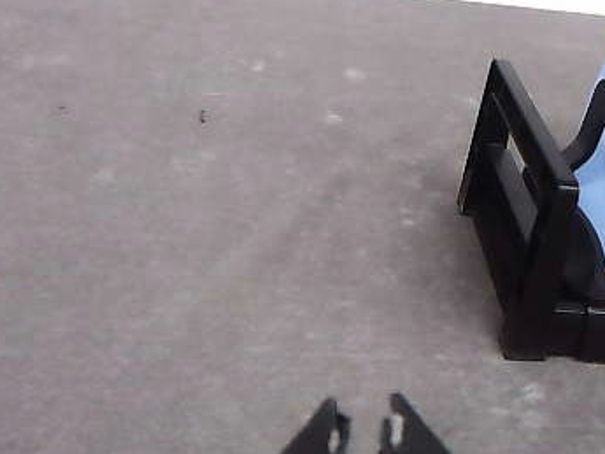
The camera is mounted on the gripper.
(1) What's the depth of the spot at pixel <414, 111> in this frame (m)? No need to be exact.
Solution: 0.50 m.
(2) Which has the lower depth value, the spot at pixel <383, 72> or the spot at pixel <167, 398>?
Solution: The spot at pixel <167, 398>.
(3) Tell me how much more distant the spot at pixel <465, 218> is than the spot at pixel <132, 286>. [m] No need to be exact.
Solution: 0.07 m.
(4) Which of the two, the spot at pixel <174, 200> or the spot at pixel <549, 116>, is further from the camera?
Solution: The spot at pixel <549, 116>.
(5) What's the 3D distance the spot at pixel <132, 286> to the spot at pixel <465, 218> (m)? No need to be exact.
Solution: 0.17 m.
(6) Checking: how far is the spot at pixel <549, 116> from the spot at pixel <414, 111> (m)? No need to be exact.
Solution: 0.09 m.
